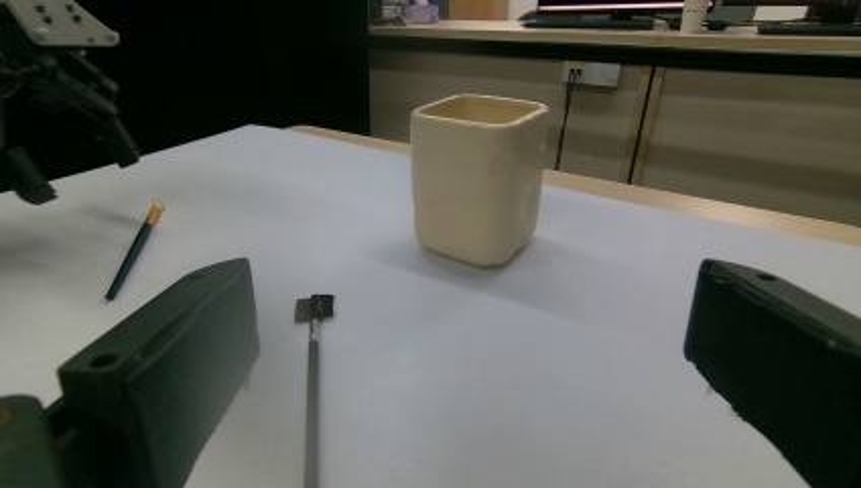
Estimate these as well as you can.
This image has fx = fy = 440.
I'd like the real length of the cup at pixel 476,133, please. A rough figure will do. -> 14 centimetres
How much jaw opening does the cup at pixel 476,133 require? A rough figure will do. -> 9 centimetres
